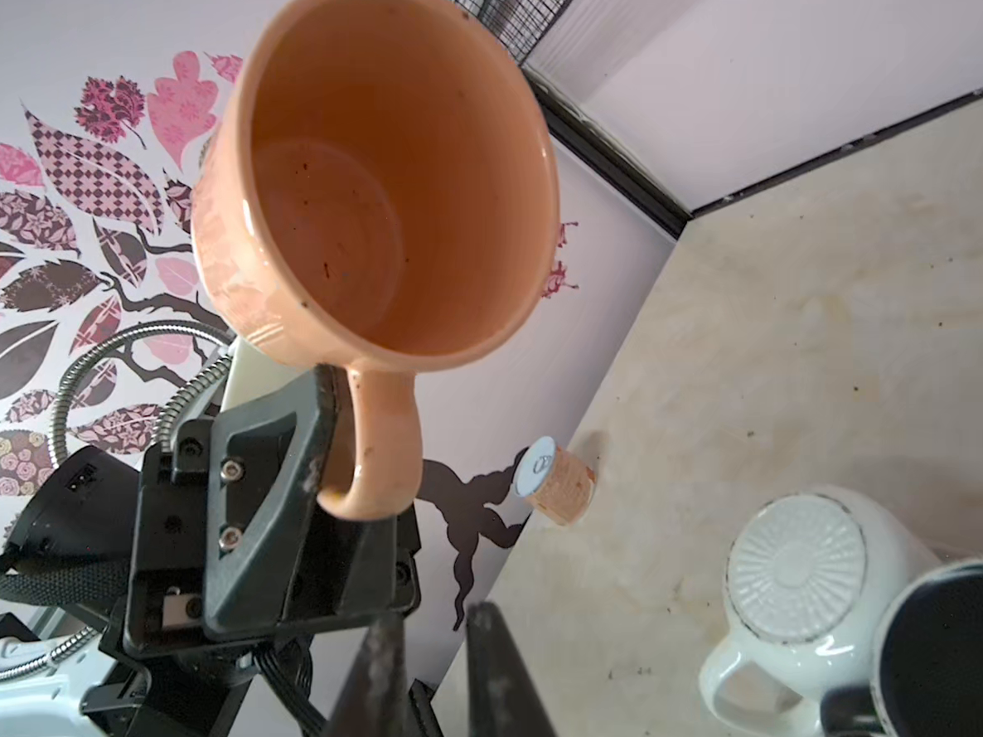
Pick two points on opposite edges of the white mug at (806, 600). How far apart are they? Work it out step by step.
Actual span ≈ 13.7 cm
Opposite edges: (732, 726), (867, 498)
Span in pixels = √((867 − 732)² + (726 − 498)²) = 265 px
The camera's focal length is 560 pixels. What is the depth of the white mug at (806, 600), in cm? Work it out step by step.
Distance from the camera = focal length × actual span ÷ span in pixels = 560 × 13.7 ÷ 265 = 29.0 cm
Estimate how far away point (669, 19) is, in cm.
64.5
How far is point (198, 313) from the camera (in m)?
0.729
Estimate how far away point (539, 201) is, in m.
0.154
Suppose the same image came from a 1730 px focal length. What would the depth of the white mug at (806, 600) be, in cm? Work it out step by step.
Distance from the camera = focal length × actual span ÷ span in pixels = 1730 × 13.7 ÷ 265 = 89.4 cm
